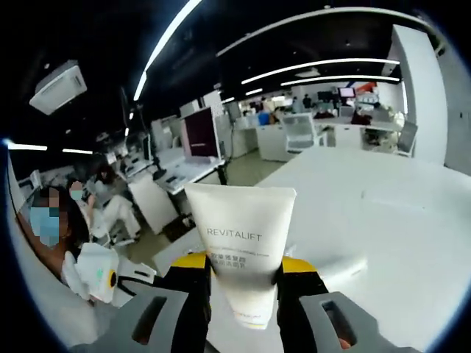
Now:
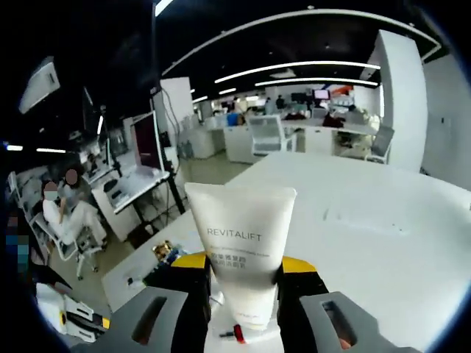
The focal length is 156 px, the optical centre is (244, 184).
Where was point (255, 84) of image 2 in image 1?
[280, 84]
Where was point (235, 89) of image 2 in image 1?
[261, 89]
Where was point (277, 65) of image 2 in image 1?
[301, 64]
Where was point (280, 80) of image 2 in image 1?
[305, 79]
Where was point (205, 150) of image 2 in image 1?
[238, 149]
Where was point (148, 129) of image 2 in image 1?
[201, 122]
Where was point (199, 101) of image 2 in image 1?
[227, 102]
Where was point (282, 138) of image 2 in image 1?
[314, 135]
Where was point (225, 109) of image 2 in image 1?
[253, 109]
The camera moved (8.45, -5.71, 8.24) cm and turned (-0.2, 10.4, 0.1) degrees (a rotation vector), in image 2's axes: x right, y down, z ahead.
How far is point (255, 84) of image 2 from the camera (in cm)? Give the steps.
Match in image 1: (280, 84)
Lens distortion: too large to triangulate
Depth ≈ 440.1 cm
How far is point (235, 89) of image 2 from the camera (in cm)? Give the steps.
Match in image 1: (261, 89)
Lens distortion: too large to triangulate
Depth ≈ 471.6 cm
